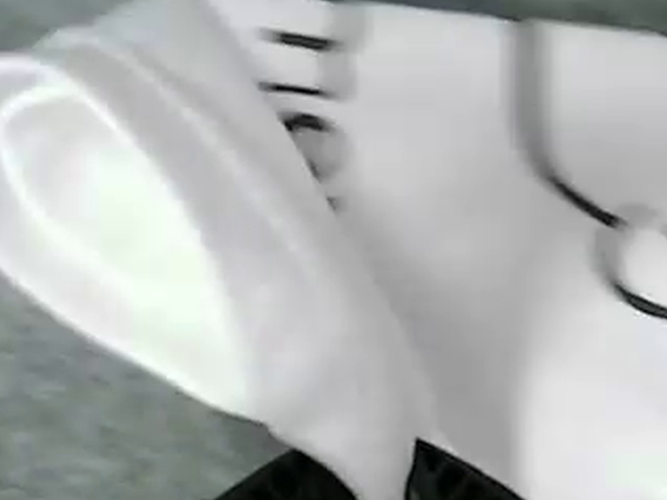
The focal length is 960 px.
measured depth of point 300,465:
123 mm
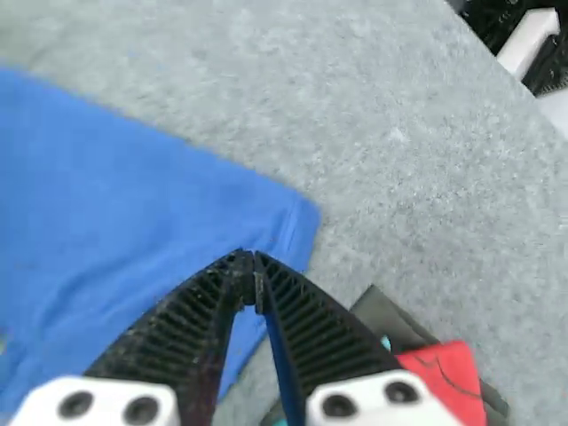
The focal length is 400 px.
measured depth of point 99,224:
257 mm
